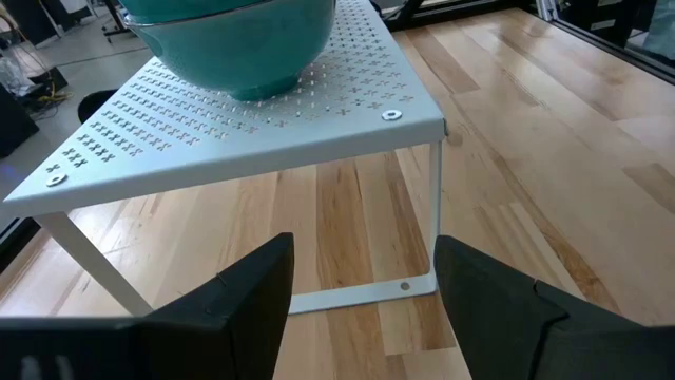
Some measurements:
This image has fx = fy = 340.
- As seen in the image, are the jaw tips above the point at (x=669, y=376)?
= yes
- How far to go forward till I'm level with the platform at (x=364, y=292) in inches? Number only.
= 4.4
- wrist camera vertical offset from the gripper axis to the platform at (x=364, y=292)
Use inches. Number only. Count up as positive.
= -3.8
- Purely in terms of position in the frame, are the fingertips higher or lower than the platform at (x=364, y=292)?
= higher
